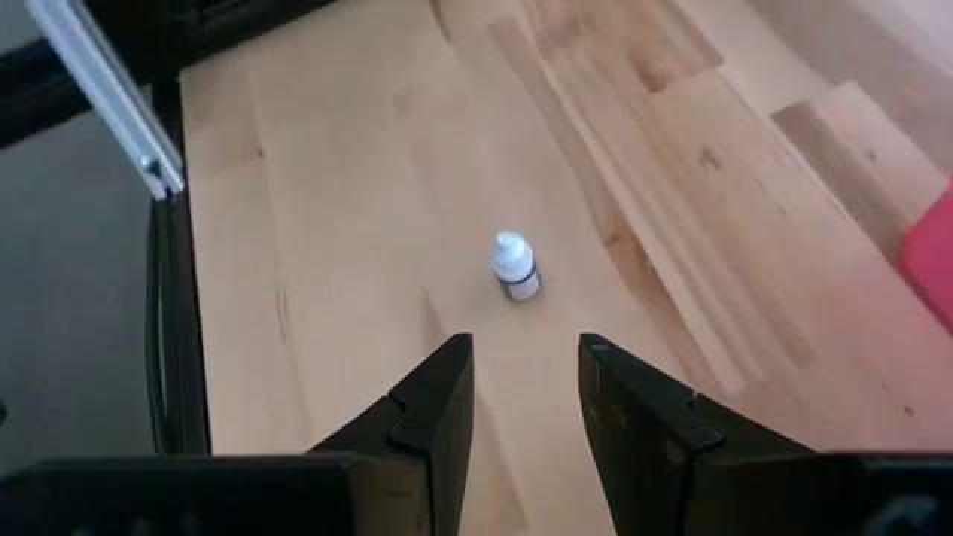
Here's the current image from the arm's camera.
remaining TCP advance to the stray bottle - 8.9 cm.
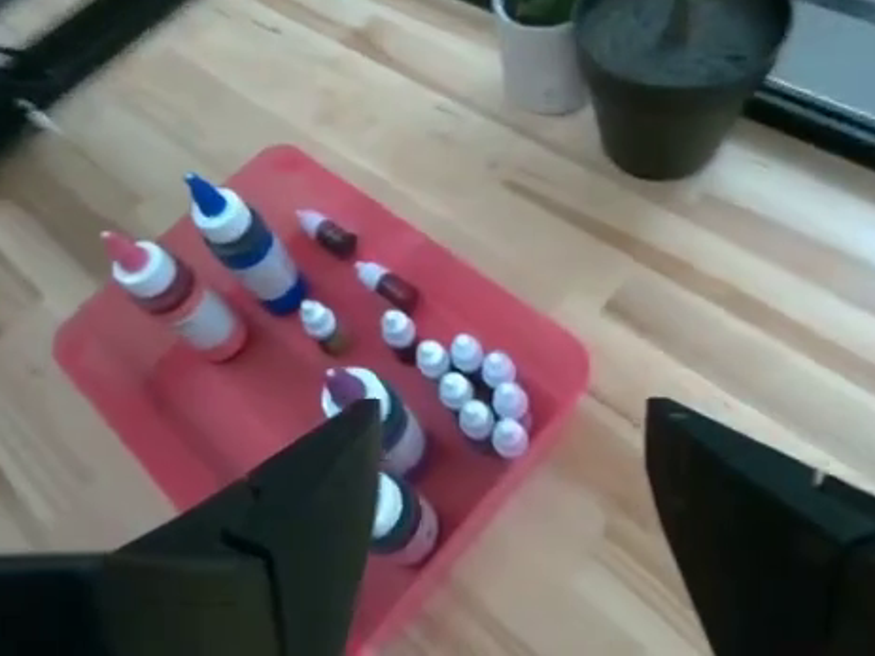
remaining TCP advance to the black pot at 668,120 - 26.3 cm.
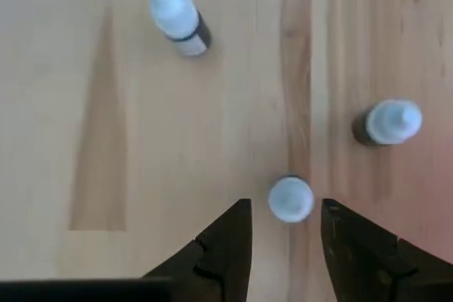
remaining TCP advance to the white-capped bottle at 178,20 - 4.1 cm.
